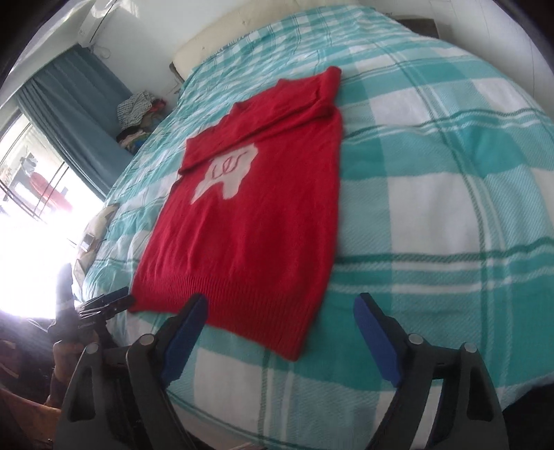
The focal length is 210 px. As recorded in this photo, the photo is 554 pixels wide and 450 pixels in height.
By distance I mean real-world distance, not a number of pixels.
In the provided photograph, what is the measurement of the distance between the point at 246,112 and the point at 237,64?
3.561ft

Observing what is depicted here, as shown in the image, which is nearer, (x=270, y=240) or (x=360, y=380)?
(x=360, y=380)

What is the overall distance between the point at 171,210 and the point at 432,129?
411 mm

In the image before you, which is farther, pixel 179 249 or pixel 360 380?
pixel 179 249

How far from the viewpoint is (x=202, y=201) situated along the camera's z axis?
295mm

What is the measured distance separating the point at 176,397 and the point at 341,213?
26.1cm

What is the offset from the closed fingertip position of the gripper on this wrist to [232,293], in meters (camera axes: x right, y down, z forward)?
(-0.044, 0.013, 0.055)

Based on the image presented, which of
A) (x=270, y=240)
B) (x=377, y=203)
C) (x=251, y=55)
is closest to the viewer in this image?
(x=377, y=203)

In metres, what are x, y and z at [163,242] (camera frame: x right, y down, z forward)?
(-0.184, 0.008, 0.299)

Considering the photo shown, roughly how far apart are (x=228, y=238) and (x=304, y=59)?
0.651 metres

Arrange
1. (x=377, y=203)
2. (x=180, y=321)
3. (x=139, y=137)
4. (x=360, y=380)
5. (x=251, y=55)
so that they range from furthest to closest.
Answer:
(x=139, y=137), (x=251, y=55), (x=377, y=203), (x=360, y=380), (x=180, y=321)

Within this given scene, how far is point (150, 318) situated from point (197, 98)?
4.500 feet

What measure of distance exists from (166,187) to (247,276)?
424 mm

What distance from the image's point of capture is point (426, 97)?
0.600 feet

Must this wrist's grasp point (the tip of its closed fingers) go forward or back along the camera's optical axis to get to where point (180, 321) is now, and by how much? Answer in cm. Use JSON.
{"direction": "back", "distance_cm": 4.6}

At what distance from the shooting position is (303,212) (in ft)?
0.621

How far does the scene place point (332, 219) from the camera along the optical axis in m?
0.170

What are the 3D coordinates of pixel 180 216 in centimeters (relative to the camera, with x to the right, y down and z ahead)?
(-15.9, -3.4, 31.1)

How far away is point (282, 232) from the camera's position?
19.0 cm

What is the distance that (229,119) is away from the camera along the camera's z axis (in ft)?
1.448

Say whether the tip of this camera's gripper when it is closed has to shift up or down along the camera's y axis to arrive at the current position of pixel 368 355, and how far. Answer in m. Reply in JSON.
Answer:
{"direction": "down", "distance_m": 0.042}

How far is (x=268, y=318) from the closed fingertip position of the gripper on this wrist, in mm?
45

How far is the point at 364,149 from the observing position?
20.3 cm

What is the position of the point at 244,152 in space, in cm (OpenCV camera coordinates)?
(-5.6, -13.6, 31.7)

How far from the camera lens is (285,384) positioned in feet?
0.454

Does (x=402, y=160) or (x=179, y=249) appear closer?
(x=402, y=160)

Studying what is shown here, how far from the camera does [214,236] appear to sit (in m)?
0.236
